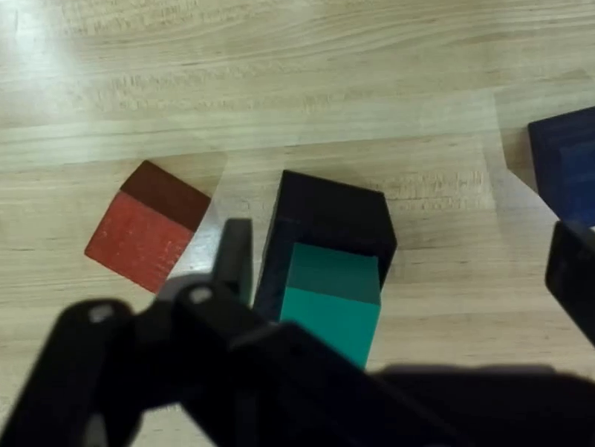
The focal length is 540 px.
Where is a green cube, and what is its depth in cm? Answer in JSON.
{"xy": [337, 309], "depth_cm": 24.7}
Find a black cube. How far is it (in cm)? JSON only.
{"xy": [335, 209], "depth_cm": 30.8}
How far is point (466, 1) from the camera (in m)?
0.305
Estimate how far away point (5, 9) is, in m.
0.319
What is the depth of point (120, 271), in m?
0.325
